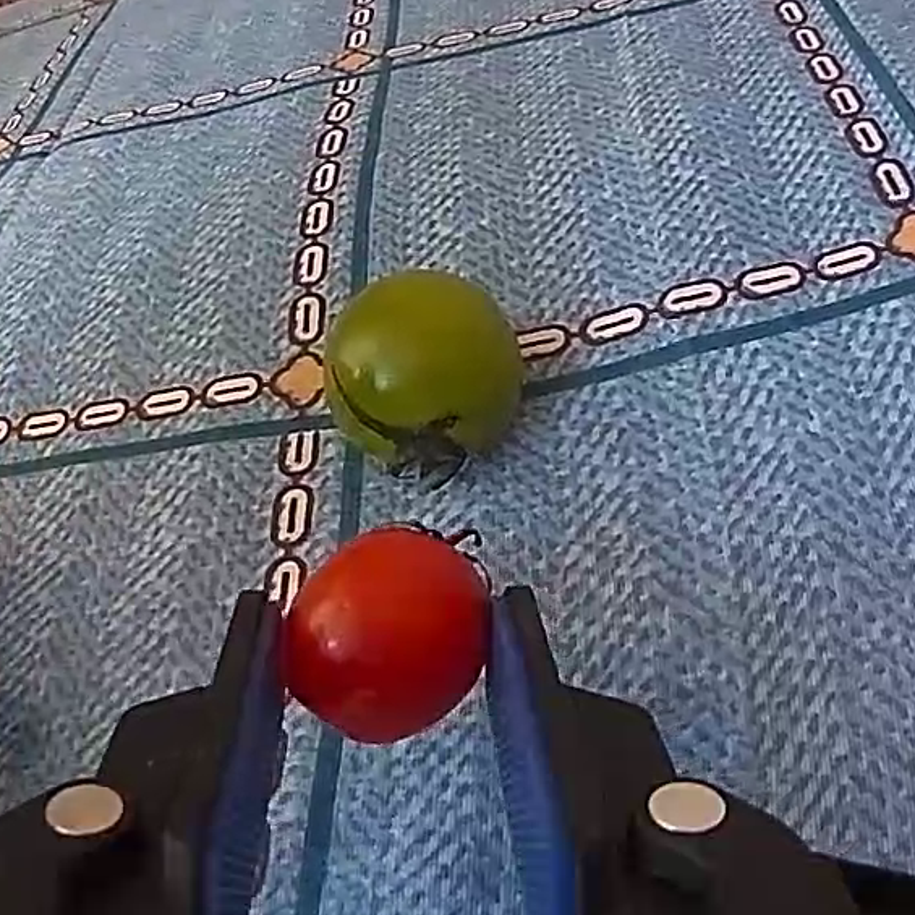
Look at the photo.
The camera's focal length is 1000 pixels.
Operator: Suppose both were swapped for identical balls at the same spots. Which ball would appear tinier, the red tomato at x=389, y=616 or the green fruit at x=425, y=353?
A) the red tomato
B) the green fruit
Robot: B) the green fruit
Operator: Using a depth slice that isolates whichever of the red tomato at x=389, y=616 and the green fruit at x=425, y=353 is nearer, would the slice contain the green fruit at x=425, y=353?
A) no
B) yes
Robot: A) no
